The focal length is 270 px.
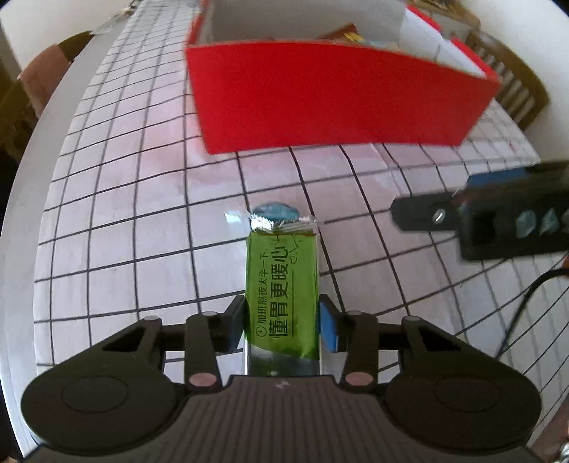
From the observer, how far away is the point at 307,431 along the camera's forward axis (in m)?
0.043

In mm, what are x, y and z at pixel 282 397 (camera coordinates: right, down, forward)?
(0, 37, 54)

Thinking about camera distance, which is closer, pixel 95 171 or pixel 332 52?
pixel 332 52

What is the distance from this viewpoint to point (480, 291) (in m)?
0.175

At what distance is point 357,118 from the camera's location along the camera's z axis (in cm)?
19.7

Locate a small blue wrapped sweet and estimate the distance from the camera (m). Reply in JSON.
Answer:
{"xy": [273, 211], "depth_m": 0.178}

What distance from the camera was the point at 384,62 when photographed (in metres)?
0.142

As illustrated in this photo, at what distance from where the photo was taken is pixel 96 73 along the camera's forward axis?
11.78 inches

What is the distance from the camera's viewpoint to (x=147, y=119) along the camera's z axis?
0.242 meters

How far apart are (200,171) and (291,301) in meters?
0.137

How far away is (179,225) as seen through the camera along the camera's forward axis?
190 mm

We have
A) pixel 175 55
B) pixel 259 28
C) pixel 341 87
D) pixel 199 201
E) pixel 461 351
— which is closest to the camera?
pixel 461 351

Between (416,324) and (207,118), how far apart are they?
0.186m

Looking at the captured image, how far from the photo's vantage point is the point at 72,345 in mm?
144

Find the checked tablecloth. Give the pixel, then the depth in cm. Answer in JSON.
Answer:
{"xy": [142, 199], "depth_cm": 19.8}

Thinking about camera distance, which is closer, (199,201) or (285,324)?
(285,324)

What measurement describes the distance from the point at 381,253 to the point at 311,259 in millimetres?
69

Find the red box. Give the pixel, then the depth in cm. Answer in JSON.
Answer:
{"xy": [331, 96], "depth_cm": 17.3}

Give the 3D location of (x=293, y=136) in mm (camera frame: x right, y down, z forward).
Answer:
(9, -84, 214)

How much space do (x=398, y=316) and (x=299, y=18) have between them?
36.0 cm
